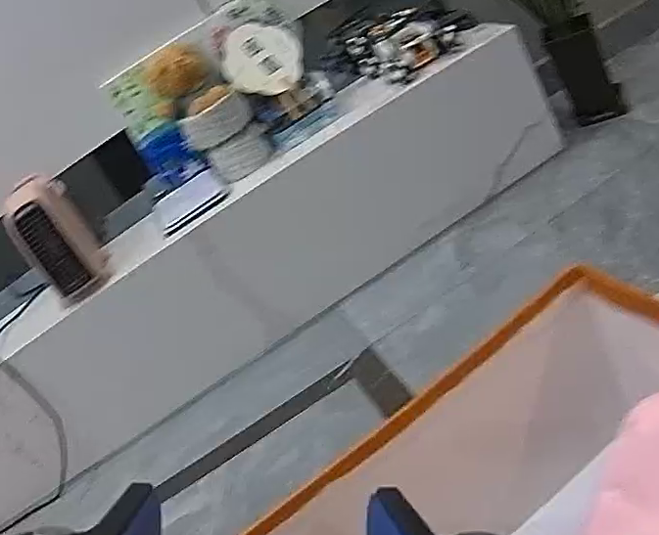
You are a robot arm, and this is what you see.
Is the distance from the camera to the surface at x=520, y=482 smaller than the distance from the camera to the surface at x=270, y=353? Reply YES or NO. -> YES
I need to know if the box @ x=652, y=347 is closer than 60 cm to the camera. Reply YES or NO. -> YES
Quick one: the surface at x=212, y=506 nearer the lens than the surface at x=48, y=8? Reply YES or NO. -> YES
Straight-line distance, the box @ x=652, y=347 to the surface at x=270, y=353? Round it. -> Approximately 119 cm.
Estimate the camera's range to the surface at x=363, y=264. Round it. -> 147 cm, roughly.
